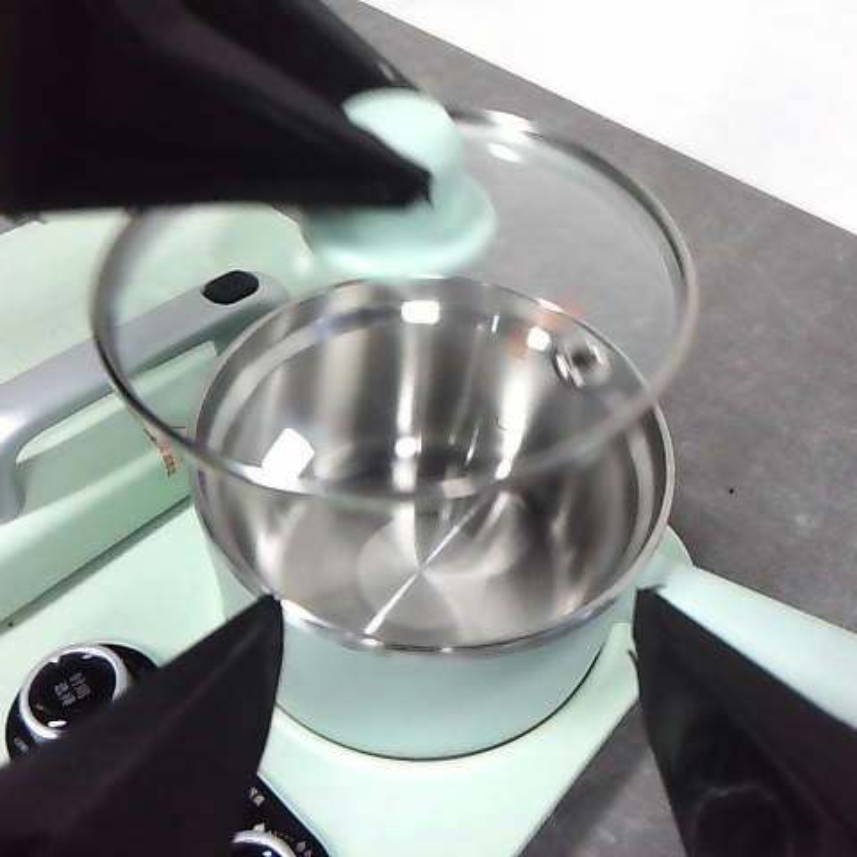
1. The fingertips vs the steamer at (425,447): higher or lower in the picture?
Lower
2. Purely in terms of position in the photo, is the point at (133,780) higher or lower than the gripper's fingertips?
Lower
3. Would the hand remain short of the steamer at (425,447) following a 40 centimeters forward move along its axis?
Nope
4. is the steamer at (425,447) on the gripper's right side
Nope
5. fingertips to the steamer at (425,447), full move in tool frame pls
Left: 1.3 centimeters, down: 5.1 centimeters, forward: 19.0 centimeters
